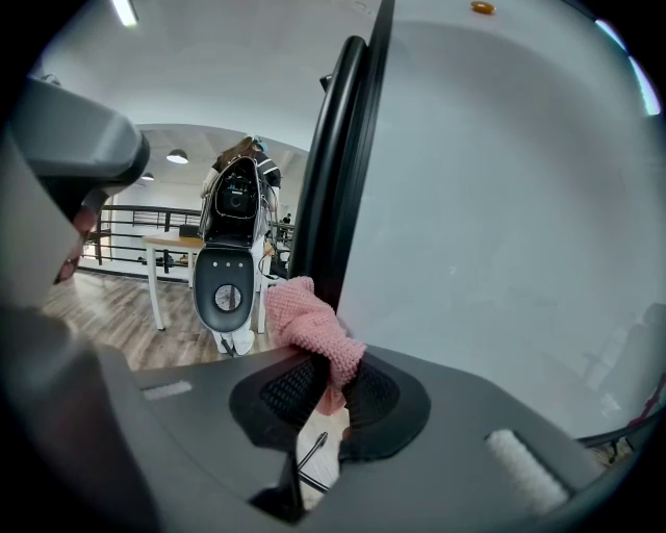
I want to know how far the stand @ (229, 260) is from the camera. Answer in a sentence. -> The stand @ (229, 260) sits about 29.4 inches away.
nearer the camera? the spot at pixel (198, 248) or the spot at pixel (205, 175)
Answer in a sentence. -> It's the spot at pixel (198, 248).
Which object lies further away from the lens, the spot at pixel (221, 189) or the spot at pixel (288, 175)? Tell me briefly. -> Probably the spot at pixel (288, 175).
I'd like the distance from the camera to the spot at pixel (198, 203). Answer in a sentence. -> It's 206.5 inches away.
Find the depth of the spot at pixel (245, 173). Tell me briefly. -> 25.5 inches or so.
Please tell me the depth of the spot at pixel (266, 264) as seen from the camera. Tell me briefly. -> 42.8 inches from the camera.
